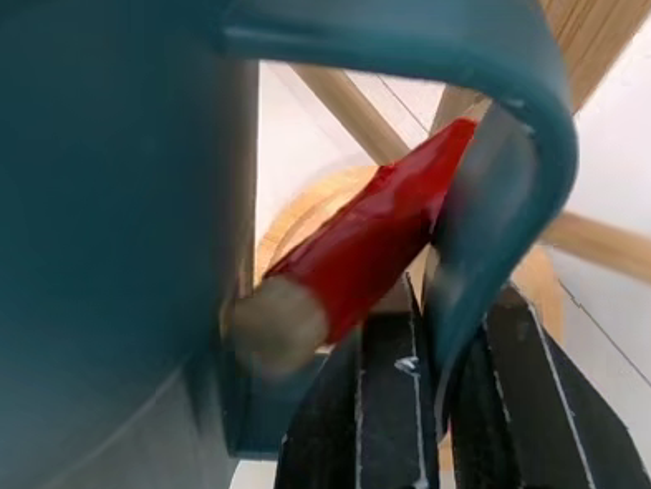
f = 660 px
Distance of the red-marked peg at <365, 234> from the lens? A rough figure will do.
=> 8 cm
How far does the camera sit from pixel <423, 387>? A rough figure will do.
=> 7 cm
Which is more close to camera, pixel <409, 198> or pixel <537, 450>?
=> Pixel <537, 450>
Please report the distance between the lens and pixel <330, 282>. A rough figure will do.
=> 7 cm
Can you tell how far pixel <335, 269> is from the camera? A rough figure will do.
=> 8 cm
